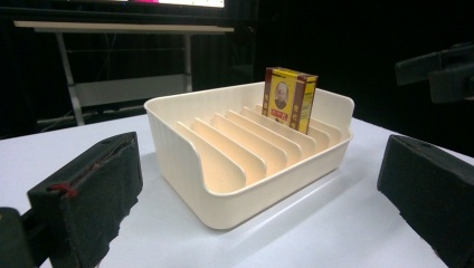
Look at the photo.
- the box @ (290, 85) breadth (millimeters): 59
- farther item, the tray vs the box @ (290, 85): box
